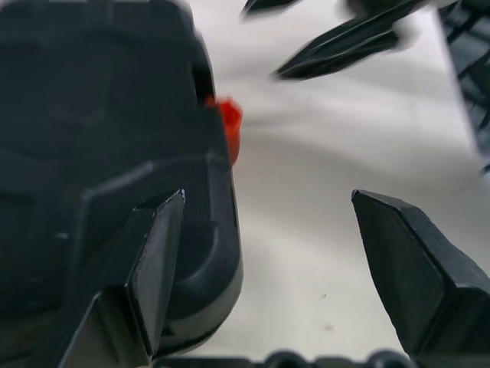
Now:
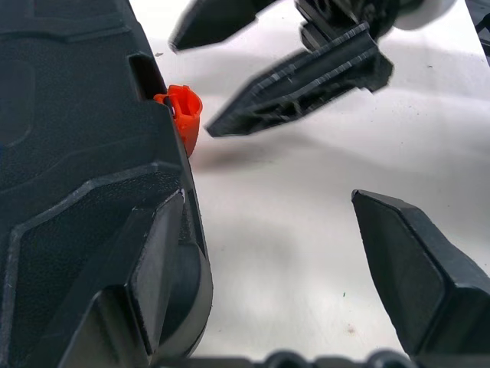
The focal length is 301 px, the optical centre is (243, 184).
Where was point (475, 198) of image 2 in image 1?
hidden
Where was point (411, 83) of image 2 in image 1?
[383, 138]
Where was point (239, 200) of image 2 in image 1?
hidden
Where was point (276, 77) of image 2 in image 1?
moved
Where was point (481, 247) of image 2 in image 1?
hidden
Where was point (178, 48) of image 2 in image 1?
moved
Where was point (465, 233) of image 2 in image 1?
hidden
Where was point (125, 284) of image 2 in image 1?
on the gripper
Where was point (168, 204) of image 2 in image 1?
on the gripper
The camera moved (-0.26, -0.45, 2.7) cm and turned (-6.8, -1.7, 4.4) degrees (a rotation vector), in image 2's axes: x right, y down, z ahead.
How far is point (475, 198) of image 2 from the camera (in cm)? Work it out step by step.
Same point in image 1: hidden, so can't triangulate
Depth by eye ≈ 17.6 cm
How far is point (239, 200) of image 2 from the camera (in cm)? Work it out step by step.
Same point in image 1: hidden, so can't triangulate
Depth by eye ≈ 16.8 cm
